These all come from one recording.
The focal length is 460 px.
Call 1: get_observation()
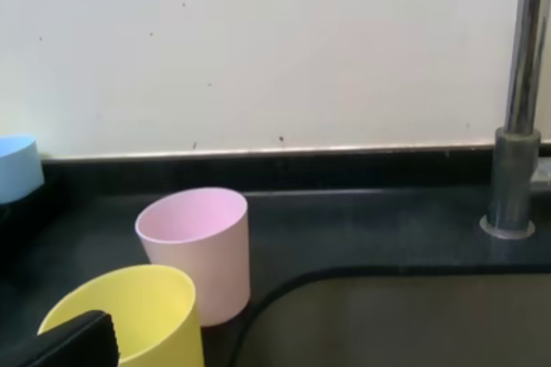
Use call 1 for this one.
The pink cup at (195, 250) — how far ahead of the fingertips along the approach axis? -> In the gripper's forward direction, the gap from the tips to the pink cup at (195, 250) measures 15.9 cm.
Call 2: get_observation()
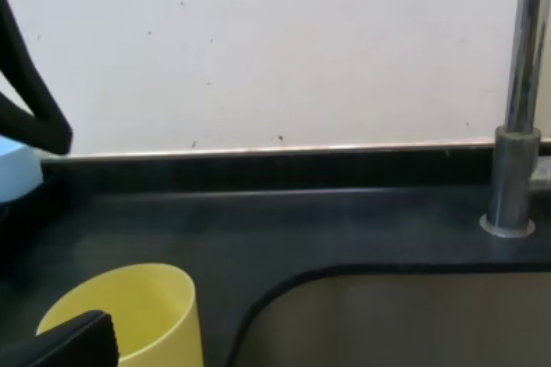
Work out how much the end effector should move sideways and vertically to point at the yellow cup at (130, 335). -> For the TCP to aim directly at the yellow cup at (130, 335), the required in-plane correction is 12.2 cm to the left and 12.7 cm down.
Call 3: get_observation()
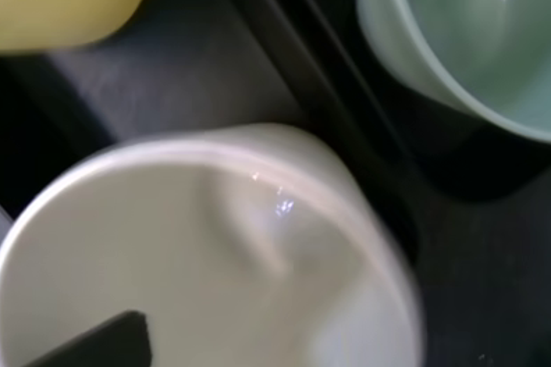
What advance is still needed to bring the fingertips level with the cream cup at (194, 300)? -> The approach depth from the fingertips to the cream cup at (194, 300) is about 3.6 cm.
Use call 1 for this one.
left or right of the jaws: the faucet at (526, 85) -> Relative to my fingers, the faucet at (526, 85) is on my right.
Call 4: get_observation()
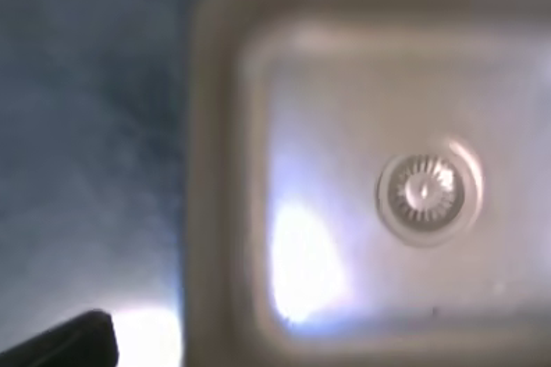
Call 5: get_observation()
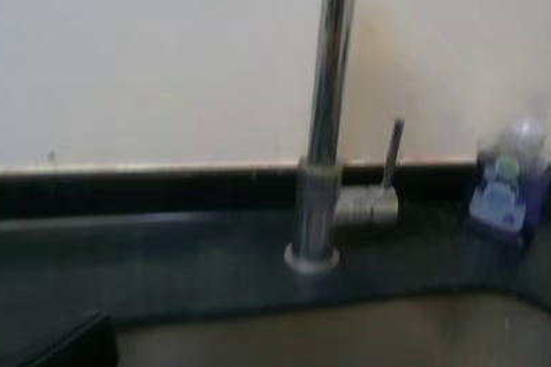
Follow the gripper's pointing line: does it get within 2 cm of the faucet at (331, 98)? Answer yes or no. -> No.
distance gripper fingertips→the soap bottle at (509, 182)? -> The gap between the jaw tips and the soap bottle at (509, 182) is about 39.6 cm.
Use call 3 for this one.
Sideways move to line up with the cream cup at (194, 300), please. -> Measured sideways from the fingers, the position of the cream cup at (194, 300) is 4.6 cm to the left.
